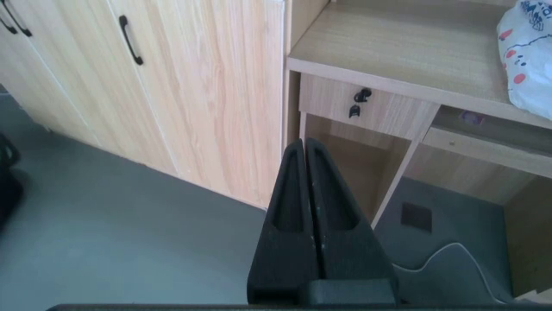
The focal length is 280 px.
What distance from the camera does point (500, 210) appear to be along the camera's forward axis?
1.17m

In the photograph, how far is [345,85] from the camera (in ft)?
1.97

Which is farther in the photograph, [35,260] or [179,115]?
[35,260]

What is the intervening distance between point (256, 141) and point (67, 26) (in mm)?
551

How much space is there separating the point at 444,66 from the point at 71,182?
4.230ft

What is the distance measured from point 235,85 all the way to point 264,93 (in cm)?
7.4

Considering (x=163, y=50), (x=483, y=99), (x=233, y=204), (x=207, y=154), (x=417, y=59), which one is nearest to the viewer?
(x=483, y=99)

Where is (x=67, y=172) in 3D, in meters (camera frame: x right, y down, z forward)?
(-0.833, 0.027, 1.168)

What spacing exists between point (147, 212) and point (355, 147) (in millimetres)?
824

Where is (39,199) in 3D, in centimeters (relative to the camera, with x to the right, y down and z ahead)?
(-88.6, 12.4, 109.9)

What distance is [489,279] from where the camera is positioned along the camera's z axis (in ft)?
3.36

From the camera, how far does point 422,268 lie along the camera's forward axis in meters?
1.04

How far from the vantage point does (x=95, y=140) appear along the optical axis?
1.12 m

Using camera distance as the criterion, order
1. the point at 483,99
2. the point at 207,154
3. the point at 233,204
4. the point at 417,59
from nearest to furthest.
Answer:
the point at 483,99, the point at 417,59, the point at 207,154, the point at 233,204

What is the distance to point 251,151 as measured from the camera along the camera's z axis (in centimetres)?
84.6

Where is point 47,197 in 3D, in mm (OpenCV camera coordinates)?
(-860, 118, 1102)

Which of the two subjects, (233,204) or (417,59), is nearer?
(417,59)

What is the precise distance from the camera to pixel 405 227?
1.13 metres

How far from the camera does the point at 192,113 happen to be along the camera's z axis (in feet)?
2.66

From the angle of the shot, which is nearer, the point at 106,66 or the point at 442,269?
the point at 106,66

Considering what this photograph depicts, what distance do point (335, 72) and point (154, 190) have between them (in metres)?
0.85

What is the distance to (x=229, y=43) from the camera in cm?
61.1

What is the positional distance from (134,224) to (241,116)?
61.2 centimetres
